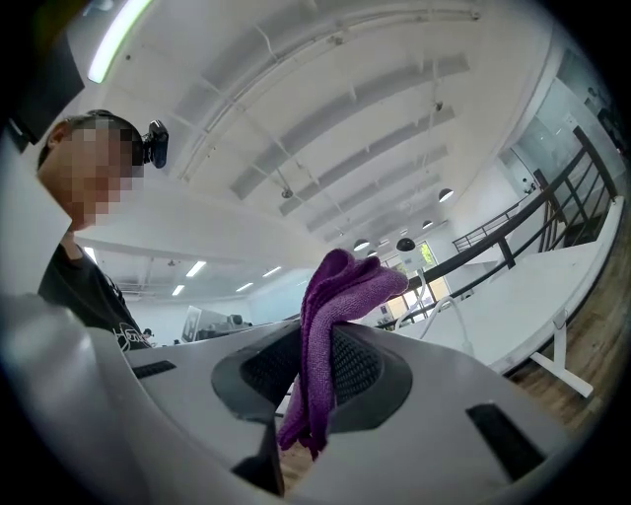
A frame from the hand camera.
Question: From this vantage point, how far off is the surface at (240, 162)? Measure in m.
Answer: 2.37

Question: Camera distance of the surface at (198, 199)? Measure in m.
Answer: 2.19

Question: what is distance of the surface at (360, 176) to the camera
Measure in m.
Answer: 4.08

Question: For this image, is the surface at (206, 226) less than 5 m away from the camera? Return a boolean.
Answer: True

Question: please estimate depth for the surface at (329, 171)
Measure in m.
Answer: 3.77

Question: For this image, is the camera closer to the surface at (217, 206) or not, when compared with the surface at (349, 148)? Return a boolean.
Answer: True

